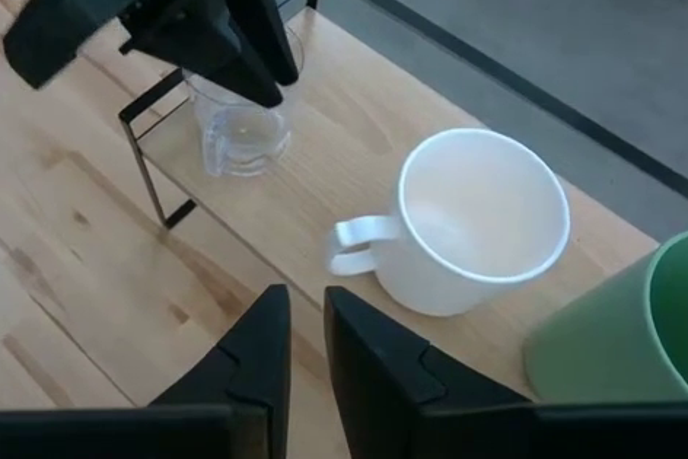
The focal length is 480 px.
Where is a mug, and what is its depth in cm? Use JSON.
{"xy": [480, 226], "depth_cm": 27.6}
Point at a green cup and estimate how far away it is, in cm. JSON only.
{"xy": [640, 327], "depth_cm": 18.1}
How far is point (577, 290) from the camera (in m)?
0.309
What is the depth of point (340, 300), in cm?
9.8
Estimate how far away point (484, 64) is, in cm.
166.6
